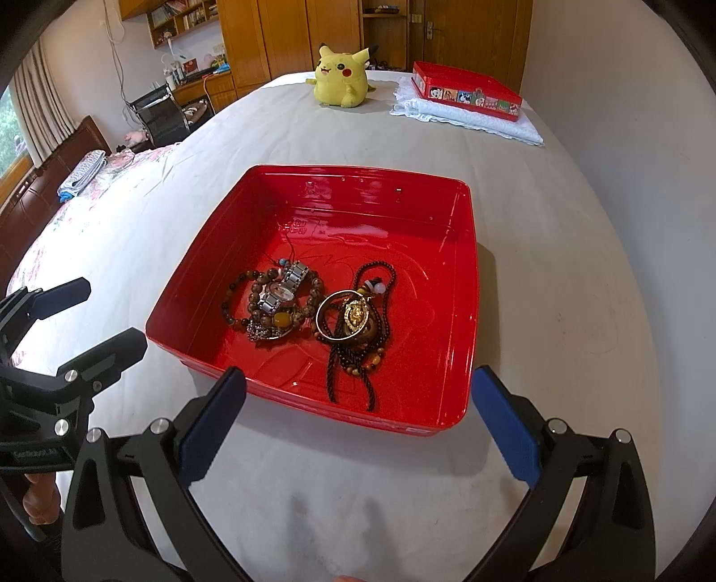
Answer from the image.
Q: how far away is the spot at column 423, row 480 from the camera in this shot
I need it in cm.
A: 17.2 cm
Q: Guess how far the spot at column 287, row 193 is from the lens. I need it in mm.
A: 314 mm
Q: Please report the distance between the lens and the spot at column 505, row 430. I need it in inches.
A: 3.0 in
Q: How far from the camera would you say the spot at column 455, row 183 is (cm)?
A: 25.1 cm
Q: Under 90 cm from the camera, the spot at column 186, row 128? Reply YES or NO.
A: NO
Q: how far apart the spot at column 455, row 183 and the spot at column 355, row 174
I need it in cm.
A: 10.6 cm
